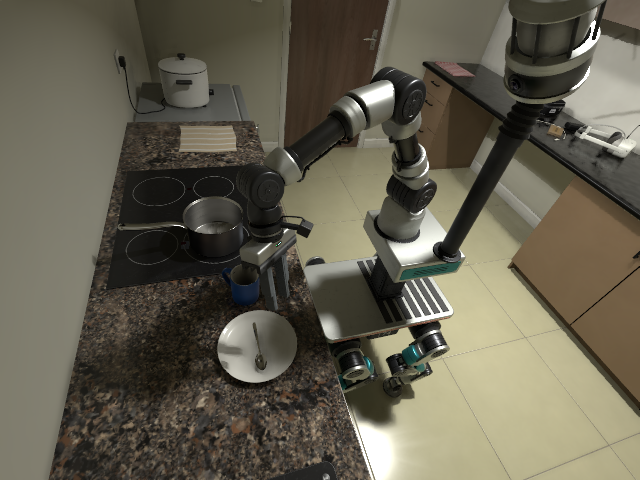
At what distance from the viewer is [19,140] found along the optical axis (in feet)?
2.199

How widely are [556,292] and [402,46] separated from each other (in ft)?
7.566

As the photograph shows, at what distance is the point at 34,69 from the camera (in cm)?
76.5

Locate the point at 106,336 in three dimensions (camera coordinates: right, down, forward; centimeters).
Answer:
(-53.5, 24.2, 83.9)

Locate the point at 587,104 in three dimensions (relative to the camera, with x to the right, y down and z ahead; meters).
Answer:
(1.897, -0.961, 2.377)

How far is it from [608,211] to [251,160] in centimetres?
187.8

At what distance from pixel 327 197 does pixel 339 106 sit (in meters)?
2.220

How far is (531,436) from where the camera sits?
164.6 cm

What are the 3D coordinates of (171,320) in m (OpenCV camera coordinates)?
(-0.395, 0.214, 0.892)

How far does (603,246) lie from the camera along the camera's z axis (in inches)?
72.07

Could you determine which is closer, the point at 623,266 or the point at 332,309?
the point at 332,309

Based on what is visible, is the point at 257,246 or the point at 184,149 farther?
the point at 184,149

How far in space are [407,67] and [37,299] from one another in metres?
3.240

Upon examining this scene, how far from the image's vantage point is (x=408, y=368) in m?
1.402

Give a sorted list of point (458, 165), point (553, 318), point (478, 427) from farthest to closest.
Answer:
point (458, 165) > point (553, 318) > point (478, 427)

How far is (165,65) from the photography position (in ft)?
5.625

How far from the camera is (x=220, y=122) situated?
5.617ft

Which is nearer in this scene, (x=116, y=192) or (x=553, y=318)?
(x=116, y=192)

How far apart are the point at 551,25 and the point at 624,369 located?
80.73 inches

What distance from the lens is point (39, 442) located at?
61.8cm

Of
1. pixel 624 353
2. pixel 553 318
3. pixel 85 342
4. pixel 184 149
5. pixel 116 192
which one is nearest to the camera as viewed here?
pixel 85 342

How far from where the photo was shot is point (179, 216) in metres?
1.172

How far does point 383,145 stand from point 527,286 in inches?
77.62
